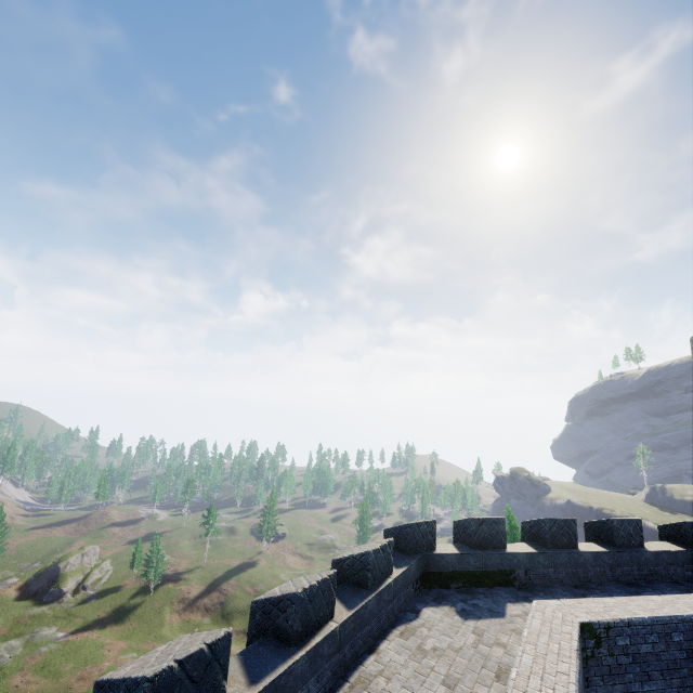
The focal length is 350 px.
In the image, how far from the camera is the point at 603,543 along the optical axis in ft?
44.9

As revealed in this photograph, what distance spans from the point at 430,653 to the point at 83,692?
5590cm

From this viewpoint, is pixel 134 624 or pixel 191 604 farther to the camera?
pixel 191 604

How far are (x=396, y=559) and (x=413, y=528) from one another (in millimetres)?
1060

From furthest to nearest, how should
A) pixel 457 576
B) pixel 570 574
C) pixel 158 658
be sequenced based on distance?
pixel 570 574 > pixel 457 576 > pixel 158 658

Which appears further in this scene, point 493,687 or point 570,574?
point 570,574

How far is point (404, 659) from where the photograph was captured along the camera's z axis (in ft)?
25.7

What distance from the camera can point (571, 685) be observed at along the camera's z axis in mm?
5910

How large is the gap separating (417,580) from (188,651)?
8108mm

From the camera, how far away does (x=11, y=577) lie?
6281 centimetres

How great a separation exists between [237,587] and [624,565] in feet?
242

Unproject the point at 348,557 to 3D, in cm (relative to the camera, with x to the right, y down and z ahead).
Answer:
(4, 559, 920)

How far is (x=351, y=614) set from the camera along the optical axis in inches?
301

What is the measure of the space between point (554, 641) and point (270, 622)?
5829mm

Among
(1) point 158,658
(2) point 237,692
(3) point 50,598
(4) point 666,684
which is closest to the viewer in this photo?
(1) point 158,658

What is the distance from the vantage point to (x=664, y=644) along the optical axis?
27.0ft

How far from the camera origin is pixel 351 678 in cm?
716

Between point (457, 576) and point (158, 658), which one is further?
point (457, 576)

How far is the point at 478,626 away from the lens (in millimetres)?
9336

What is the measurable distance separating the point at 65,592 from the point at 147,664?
79.6 m

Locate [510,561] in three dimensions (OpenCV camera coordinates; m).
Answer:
(5.65, 7.40, 11.94)

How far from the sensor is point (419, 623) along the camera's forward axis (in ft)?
30.5

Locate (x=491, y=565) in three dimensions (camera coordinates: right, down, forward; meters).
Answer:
(4.91, 7.45, 11.77)
